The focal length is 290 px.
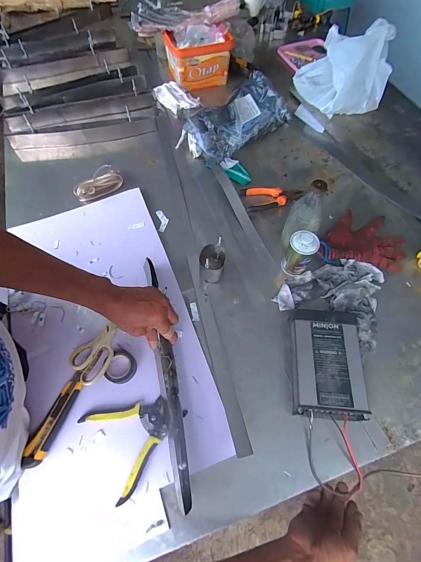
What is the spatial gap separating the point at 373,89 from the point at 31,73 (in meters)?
1.087

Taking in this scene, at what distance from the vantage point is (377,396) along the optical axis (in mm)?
506

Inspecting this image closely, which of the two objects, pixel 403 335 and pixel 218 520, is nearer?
pixel 218 520

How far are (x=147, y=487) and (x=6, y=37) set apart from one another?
1.476m

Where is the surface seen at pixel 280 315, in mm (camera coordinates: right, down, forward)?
(139, 68, 574)

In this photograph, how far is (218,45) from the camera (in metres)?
0.837

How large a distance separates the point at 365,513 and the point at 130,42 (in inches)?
77.53

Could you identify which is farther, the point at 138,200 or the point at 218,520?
the point at 138,200

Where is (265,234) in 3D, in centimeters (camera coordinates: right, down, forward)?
(12.9, -10.9, 67.5)

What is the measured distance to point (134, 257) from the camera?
2.057 ft

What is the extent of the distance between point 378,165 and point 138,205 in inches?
25.12

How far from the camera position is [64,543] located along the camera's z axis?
1.358 feet

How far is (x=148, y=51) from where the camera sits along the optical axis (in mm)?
1052

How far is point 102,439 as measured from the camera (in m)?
0.468

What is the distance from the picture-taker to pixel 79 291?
1.357 ft

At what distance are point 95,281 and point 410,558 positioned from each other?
141.6 cm

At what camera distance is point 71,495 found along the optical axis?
1.438 ft

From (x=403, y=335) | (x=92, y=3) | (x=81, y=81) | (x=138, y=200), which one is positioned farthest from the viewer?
(x=92, y=3)

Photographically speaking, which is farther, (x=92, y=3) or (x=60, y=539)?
(x=92, y=3)

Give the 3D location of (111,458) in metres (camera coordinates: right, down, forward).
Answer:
(-0.156, 0.279, 0.455)

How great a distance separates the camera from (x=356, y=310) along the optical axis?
1.823ft

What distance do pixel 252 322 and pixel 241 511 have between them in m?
0.301

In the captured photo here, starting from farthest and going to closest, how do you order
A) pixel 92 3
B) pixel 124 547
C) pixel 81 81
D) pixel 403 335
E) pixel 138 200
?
pixel 92 3 > pixel 81 81 > pixel 138 200 > pixel 403 335 > pixel 124 547
